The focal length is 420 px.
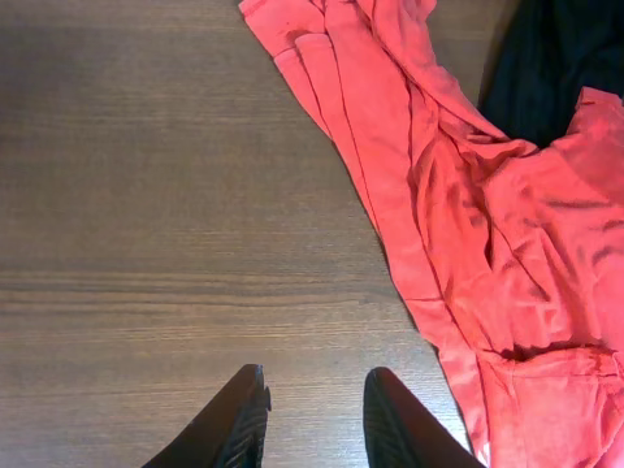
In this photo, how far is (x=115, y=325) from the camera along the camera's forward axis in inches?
14.62

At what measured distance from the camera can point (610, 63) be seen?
0.440 meters

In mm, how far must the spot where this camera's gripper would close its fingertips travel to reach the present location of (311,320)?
300

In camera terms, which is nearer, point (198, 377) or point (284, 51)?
point (198, 377)

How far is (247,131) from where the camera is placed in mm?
411

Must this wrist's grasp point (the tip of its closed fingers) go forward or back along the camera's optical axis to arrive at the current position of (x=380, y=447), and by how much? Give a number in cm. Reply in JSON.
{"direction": "back", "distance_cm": 1.8}

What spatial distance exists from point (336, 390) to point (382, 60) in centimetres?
32.1

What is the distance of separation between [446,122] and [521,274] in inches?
6.46

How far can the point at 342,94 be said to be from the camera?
1.344 ft

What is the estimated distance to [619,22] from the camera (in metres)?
0.450

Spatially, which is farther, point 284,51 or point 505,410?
point 284,51

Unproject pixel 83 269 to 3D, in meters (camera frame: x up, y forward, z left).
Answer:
(-0.032, 0.375, 0.203)

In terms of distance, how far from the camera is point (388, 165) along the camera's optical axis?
404 mm

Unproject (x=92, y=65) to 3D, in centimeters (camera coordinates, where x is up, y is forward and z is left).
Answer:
(16.2, 40.4, 21.1)

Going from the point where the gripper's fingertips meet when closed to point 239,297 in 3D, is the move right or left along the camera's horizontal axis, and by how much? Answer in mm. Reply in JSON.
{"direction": "left", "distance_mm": 66}

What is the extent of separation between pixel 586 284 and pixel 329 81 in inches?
12.38

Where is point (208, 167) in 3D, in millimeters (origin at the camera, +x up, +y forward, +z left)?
(64, 402, 98)

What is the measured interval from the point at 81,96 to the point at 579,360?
1.725ft

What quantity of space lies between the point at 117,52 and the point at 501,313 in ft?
1.453

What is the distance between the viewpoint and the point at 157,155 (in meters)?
0.398

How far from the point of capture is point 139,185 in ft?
1.286

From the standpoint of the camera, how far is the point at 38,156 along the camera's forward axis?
15.17 inches

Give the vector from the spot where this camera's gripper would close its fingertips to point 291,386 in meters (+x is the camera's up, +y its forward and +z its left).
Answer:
(-0.103, 0.286, 0.018)

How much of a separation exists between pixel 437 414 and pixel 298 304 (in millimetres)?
165
